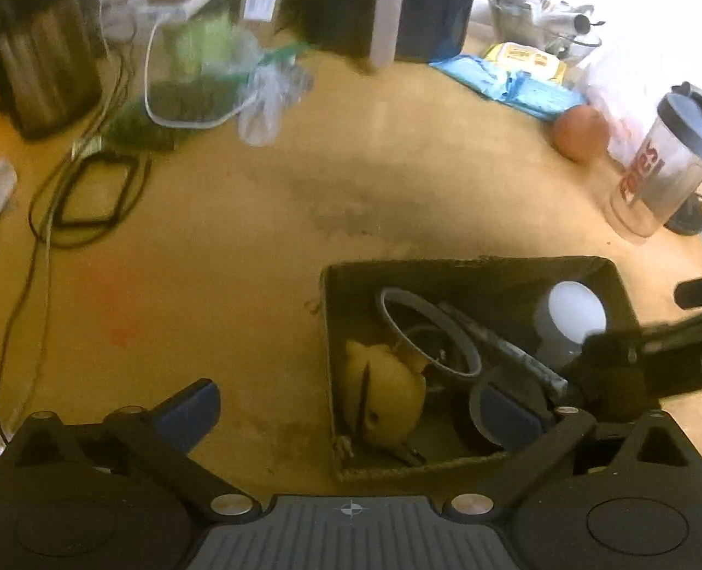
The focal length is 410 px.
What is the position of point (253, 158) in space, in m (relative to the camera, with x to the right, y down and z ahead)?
(-0.104, -0.135, 0.412)

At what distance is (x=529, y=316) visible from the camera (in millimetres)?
325

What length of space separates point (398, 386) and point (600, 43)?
0.695m

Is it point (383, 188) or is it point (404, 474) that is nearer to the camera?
point (404, 474)

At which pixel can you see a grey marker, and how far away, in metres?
[512,356], 0.257 metres

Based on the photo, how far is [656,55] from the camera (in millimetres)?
433

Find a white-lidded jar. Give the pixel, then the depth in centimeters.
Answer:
[576, 306], 26.5 centimeters

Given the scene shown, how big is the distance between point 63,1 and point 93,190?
0.285 metres

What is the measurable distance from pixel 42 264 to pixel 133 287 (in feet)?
0.408

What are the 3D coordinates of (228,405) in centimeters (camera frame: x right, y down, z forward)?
(-9.0, 8.8, 28.0)

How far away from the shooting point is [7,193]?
36.6 cm

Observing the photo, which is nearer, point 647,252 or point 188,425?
point 188,425

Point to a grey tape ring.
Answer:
(428, 328)

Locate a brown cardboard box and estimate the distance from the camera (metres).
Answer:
(469, 263), 0.273 metres

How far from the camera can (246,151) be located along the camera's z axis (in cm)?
41.7

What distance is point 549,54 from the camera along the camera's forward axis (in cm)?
52.6

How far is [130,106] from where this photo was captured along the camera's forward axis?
1.305 ft

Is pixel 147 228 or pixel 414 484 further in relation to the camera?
pixel 147 228

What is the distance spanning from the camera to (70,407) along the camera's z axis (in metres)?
0.262

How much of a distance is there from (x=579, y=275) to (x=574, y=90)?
392 mm

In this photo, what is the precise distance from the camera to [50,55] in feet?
1.188
